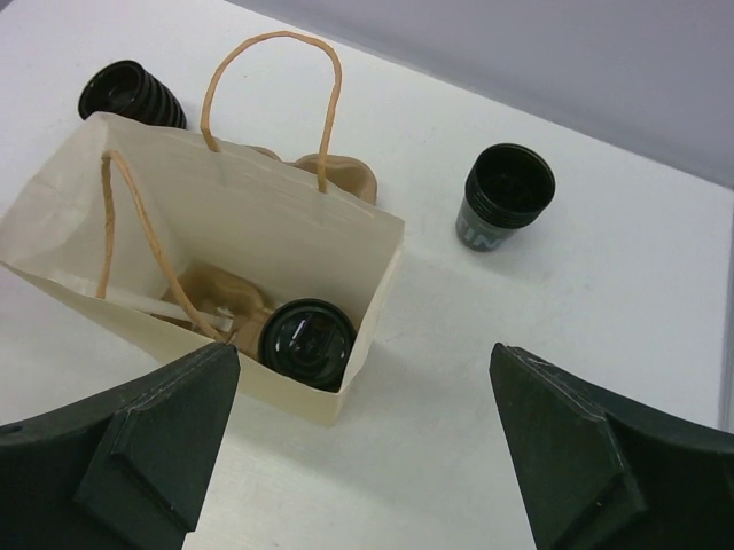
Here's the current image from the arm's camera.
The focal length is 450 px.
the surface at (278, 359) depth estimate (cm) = 38
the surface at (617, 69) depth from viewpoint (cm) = 59
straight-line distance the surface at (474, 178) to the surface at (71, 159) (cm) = 35
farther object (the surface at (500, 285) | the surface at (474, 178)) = surface at (500, 285)
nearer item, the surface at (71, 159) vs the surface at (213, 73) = surface at (71, 159)
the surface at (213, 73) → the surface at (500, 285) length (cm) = 49
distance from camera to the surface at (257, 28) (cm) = 70
